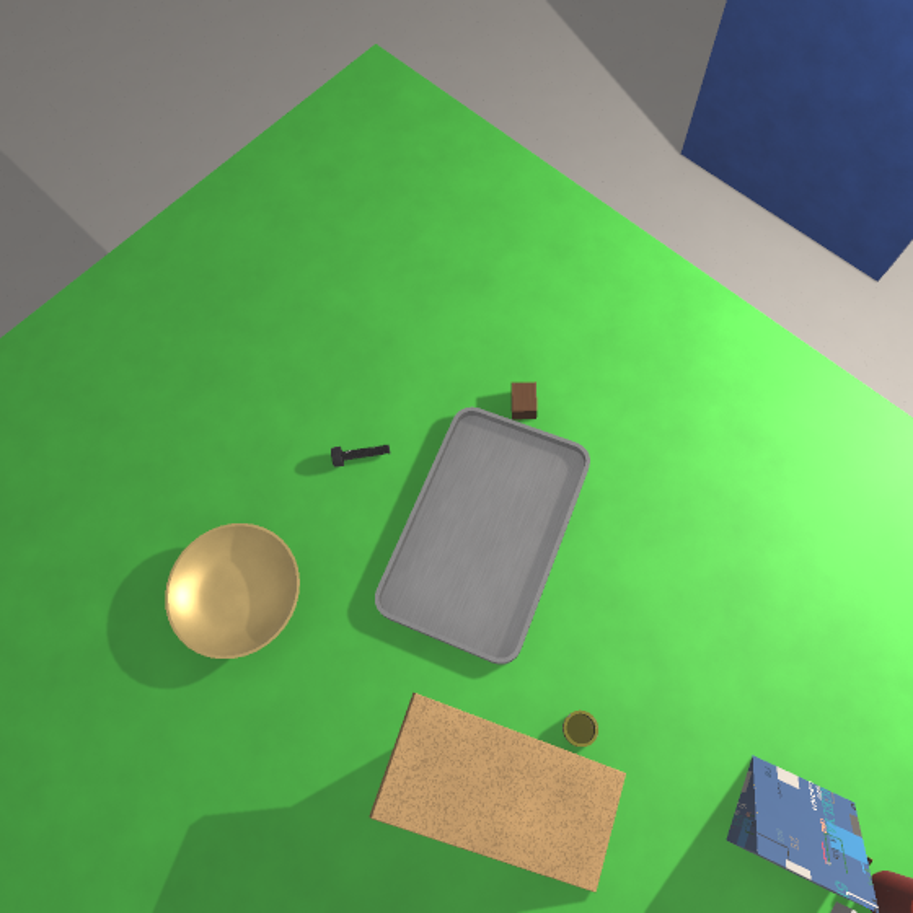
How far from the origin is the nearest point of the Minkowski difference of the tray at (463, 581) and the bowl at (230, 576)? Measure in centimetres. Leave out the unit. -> 7.8
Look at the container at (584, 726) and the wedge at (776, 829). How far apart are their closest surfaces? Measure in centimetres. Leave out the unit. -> 14.2
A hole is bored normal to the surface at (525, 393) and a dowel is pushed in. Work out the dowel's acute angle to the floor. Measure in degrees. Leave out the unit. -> 90
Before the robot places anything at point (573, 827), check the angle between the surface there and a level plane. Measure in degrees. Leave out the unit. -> 25
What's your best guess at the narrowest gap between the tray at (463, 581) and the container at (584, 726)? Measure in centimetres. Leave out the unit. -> 7.5
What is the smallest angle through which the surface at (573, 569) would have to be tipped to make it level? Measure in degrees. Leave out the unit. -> 0
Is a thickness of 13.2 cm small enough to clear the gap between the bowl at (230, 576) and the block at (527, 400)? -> Yes
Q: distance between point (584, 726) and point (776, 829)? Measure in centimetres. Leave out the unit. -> 18.5
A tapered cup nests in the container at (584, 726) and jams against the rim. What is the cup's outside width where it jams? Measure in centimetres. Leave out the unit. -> 2.8
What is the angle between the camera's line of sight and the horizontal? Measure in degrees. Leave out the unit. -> 69
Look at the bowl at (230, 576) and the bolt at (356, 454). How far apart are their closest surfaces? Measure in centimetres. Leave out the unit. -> 10.0
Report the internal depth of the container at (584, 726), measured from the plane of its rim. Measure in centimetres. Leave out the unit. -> 1.4
